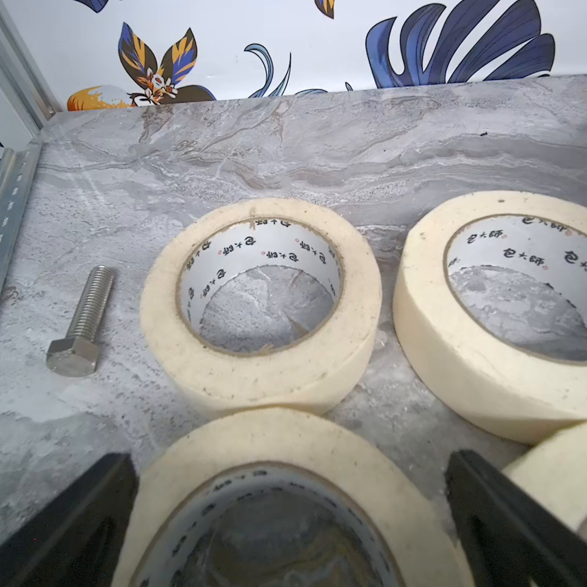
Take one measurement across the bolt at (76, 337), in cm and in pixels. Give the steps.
True span ≈ 6.5 cm
Edges: (67, 376), (94, 267)
Span in the image = sqrt((94 - 67)^2 + (376 - 267)^2) = 112 px
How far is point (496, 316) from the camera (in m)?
0.182
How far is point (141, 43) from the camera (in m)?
0.380
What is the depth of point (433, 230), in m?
0.175
